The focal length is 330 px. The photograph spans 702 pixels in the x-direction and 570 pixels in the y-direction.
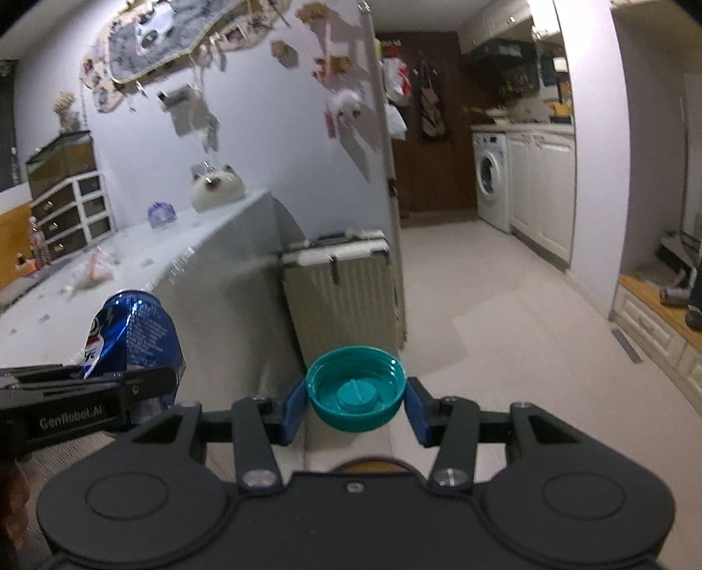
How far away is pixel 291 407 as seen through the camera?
0.352ft

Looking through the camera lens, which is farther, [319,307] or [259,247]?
[319,307]

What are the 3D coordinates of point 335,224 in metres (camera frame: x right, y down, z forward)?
(-0.081, -0.287, 1.146)

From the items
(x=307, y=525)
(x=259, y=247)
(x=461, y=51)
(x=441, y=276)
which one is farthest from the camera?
(x=461, y=51)

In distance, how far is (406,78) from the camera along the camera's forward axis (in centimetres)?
241.3

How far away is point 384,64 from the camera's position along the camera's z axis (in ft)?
7.679

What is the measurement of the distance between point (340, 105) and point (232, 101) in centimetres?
38.9

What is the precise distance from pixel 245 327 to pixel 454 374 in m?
0.842

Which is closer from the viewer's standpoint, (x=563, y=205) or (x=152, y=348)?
(x=152, y=348)

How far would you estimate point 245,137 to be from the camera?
98.5cm

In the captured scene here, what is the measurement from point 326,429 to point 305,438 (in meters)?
0.081

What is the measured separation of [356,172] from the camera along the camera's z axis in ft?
3.483

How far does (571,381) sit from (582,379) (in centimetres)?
5.4

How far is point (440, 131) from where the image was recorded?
9.169ft

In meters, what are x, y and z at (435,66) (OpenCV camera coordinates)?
(0.748, -2.313, 2.499)

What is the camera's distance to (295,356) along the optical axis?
1.110 meters

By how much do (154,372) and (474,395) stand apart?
111.6 centimetres

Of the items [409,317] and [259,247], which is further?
[409,317]

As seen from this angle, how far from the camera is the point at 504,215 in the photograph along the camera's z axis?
2.417 metres

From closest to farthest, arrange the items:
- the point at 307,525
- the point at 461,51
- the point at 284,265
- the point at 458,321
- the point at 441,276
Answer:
1. the point at 307,525
2. the point at 284,265
3. the point at 458,321
4. the point at 441,276
5. the point at 461,51

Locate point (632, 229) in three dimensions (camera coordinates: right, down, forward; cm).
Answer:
(124.0, -34.1, 106.1)

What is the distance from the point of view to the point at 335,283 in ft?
3.300

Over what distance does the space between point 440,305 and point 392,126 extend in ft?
5.215
